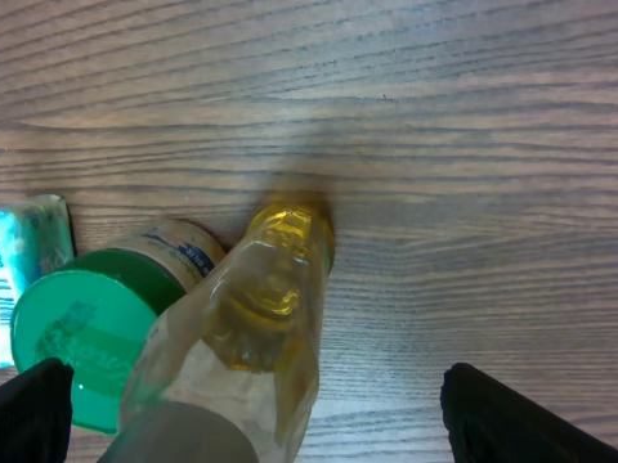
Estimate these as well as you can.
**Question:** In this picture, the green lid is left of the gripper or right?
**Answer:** left

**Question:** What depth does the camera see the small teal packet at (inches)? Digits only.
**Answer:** 7.4

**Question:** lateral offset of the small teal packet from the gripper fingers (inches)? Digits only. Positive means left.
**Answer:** +4.5

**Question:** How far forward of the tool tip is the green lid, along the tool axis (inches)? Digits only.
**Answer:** 1.9

